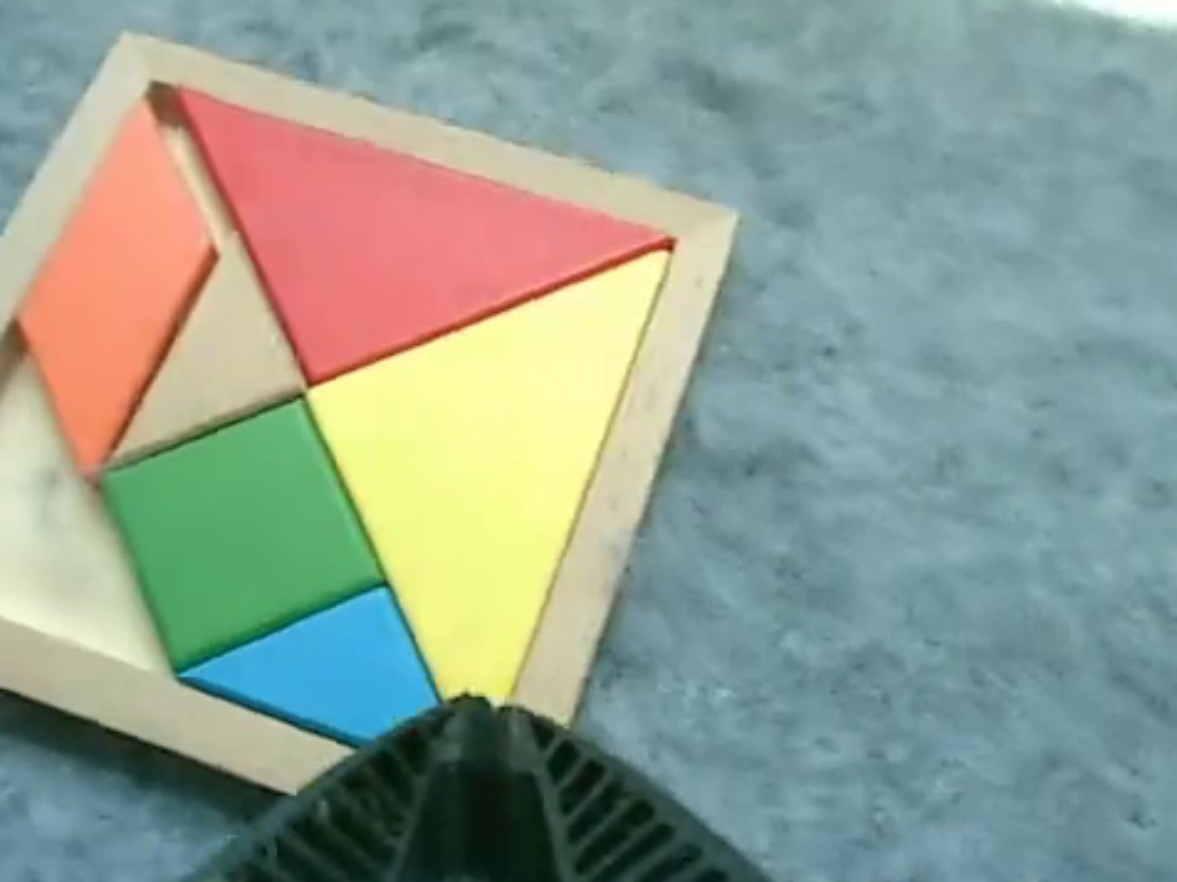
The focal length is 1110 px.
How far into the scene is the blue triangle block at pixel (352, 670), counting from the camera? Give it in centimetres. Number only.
16.7
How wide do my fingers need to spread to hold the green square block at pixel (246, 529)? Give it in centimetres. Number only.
3.3
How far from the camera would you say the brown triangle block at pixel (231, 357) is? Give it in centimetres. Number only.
18.5
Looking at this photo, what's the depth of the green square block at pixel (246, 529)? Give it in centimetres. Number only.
17.4
